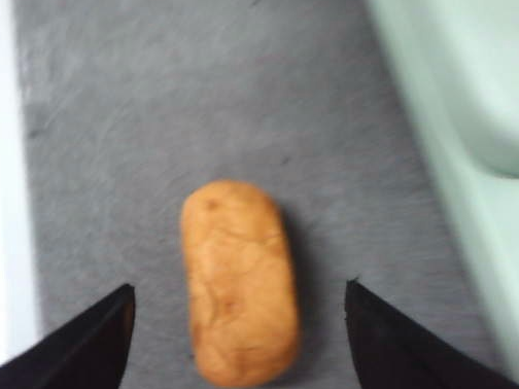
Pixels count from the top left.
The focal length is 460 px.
How far does the potato sit from the gripper fingertips?
A) 117 mm B) 75 mm
=> B)
